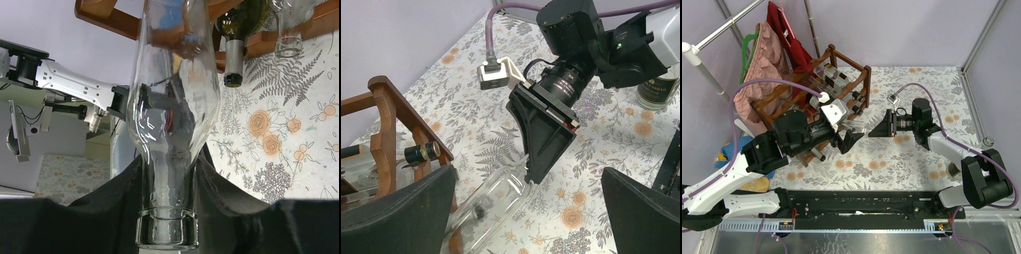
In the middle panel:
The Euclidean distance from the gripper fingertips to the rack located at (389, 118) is 31.9 cm.
